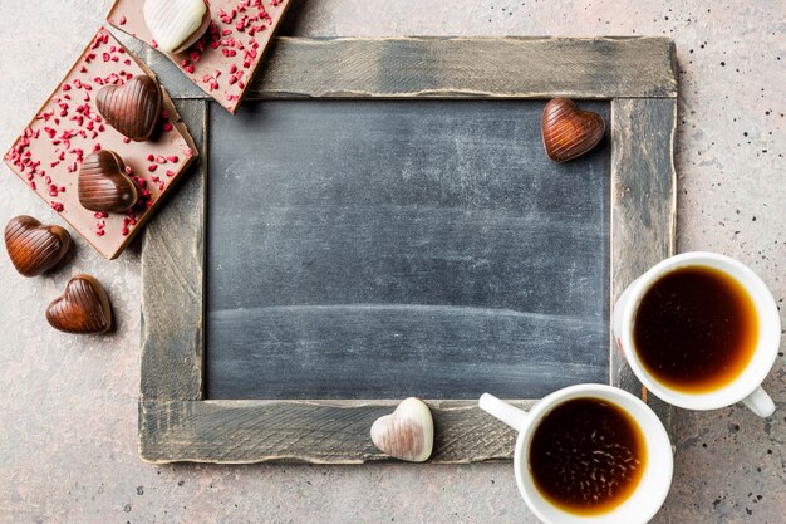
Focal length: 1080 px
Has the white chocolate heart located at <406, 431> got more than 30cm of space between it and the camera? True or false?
True
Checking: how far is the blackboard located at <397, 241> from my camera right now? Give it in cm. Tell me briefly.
Estimated at 52.7cm.
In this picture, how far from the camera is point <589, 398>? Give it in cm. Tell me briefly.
47.8cm.
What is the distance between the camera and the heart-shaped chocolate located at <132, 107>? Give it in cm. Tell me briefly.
Maybe 50.3cm.
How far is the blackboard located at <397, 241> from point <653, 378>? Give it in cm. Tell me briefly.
Somewhere around 13.7cm.
